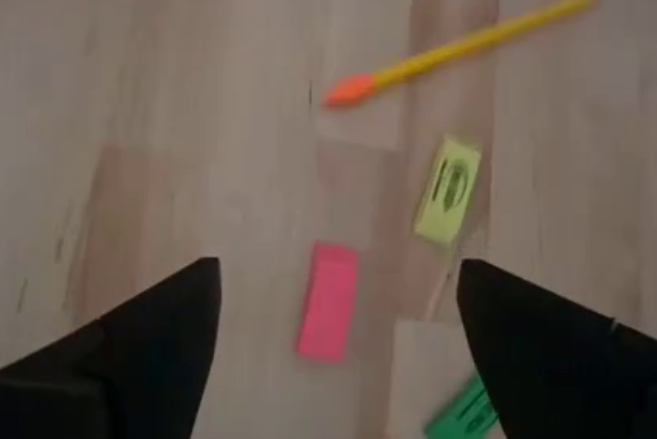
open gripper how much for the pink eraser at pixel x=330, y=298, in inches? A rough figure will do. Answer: 1 inch
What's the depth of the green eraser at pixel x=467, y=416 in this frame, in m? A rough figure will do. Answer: 0.23 metres
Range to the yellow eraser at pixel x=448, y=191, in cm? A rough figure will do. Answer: 24 centimetres
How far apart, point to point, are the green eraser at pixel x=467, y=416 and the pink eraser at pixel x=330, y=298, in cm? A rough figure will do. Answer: 8 centimetres
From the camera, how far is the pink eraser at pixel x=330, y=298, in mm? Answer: 226 millimetres
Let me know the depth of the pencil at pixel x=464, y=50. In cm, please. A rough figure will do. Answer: 26 centimetres
